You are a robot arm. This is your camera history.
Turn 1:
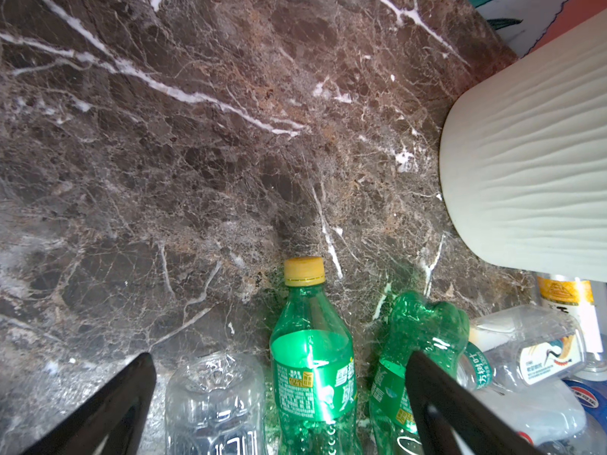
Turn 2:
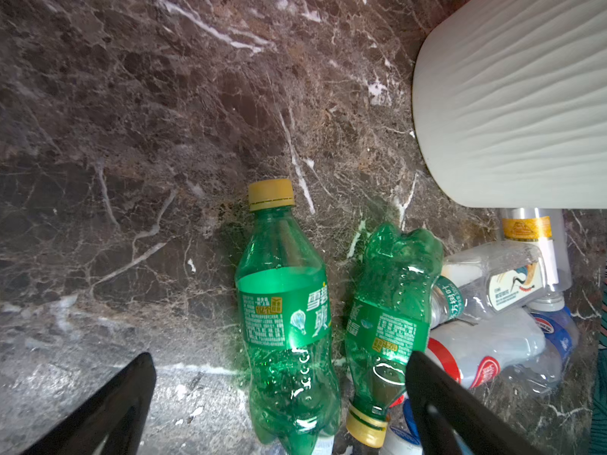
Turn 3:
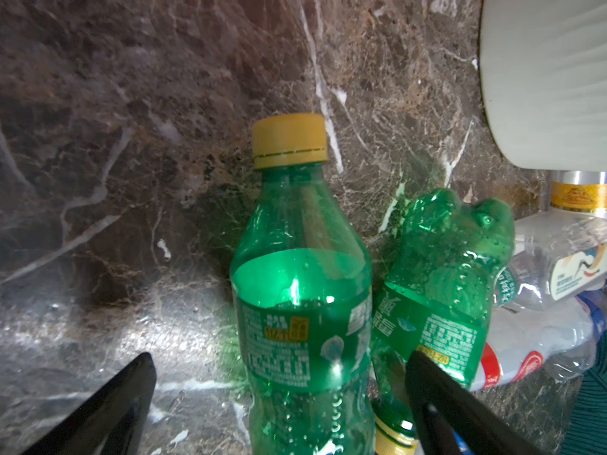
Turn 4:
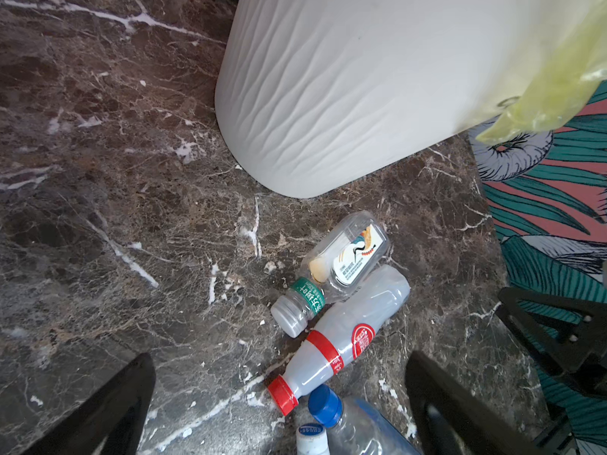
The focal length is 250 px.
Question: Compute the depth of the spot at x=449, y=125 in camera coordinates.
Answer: approximately 8 in

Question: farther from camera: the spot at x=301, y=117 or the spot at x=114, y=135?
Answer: the spot at x=114, y=135

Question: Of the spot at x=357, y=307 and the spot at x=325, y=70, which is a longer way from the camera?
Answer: the spot at x=357, y=307

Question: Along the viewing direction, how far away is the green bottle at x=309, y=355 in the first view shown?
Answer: approximately 7 in

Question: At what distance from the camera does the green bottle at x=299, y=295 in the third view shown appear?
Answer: approximately 4 in

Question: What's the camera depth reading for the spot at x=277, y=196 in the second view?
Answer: approximately 6 in

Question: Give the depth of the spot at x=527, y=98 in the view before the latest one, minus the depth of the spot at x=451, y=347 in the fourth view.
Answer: -10 in

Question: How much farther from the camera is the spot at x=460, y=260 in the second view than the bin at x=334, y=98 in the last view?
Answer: 4 in

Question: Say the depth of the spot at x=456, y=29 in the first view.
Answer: approximately 13 in

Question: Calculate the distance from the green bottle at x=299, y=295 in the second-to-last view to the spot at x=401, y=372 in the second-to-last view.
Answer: approximately 4 in

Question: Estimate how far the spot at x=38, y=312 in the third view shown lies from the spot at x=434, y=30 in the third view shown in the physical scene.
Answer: approximately 11 in

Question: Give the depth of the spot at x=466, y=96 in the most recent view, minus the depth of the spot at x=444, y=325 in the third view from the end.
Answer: -5 in

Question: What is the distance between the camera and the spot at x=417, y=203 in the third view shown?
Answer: approximately 7 in

